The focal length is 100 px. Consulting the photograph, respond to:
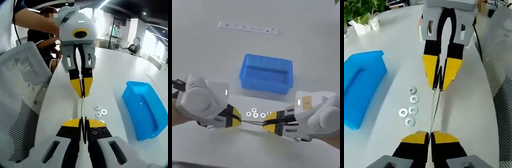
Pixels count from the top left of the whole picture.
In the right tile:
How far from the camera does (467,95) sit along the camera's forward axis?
17.3cm

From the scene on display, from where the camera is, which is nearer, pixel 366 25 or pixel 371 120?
pixel 371 120

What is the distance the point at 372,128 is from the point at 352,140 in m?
0.05

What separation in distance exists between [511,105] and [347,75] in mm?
383

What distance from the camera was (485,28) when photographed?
0.25 metres

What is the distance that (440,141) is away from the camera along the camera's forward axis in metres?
0.09

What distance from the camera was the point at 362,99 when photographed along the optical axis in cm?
15.5

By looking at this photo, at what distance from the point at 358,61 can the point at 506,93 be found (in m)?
0.36

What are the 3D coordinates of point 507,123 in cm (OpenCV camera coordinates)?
(14.7, 7.1, 13.9)

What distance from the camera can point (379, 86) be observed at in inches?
8.11

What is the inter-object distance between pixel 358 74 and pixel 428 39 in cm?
22.1

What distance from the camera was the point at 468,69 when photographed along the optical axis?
0.708 ft

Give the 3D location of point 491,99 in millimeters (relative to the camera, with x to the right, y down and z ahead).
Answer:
(115, 29, 161)

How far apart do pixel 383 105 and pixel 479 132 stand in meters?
0.17

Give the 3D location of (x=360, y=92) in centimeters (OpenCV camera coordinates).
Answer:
(-11.6, 1.5, 15.2)

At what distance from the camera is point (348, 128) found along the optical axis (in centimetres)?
14.1

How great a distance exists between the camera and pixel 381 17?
0.88 m

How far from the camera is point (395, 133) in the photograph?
0.457 feet

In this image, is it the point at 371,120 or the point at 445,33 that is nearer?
the point at 371,120

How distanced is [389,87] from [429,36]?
127mm

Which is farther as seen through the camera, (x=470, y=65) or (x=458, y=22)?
(x=470, y=65)

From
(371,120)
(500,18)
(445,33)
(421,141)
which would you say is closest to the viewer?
(421,141)

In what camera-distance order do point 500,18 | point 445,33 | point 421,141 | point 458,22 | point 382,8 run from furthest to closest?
point 382,8 → point 445,33 → point 500,18 → point 458,22 → point 421,141
